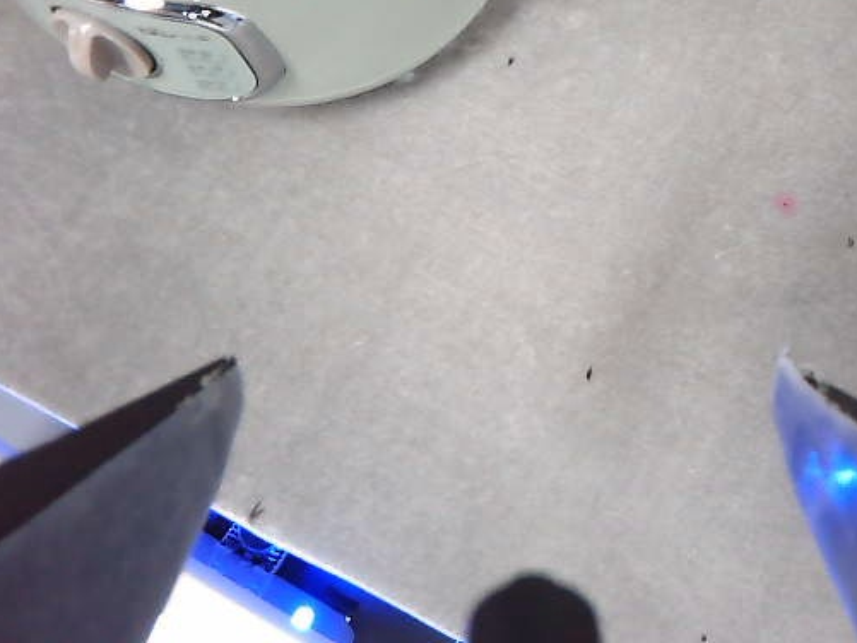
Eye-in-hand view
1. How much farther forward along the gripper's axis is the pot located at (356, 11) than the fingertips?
20.7 cm
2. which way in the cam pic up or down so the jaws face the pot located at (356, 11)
Up
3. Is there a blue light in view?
Yes, there is.
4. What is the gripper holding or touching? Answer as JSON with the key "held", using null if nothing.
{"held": null}
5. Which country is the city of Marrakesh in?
Marrakesh is in Morocco.
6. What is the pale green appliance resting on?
It is resting on a light grey surface.
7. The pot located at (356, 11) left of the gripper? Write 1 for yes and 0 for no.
1
